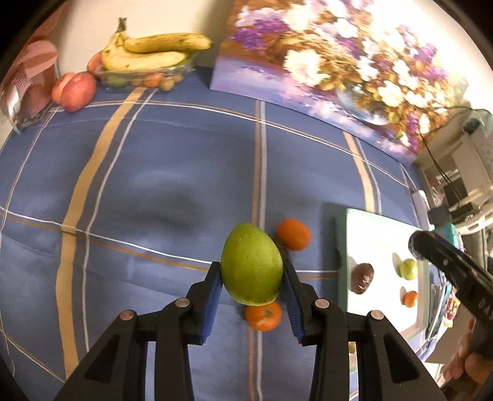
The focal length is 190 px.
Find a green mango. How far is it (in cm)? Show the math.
Location: (251, 262)
Edges: (220, 264), (283, 264)
Size in pixels = 283 − 220 = 63 px
Real size ≈ 3.4 cm
Depth = focal length × real size ÷ size in pixels = 190 × 3.4 ÷ 63 = 10.3 cm
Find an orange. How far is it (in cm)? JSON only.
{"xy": [263, 314], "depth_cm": 15.7}
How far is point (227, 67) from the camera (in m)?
0.240
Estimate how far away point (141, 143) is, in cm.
20.4
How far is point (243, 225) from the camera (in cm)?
11.3
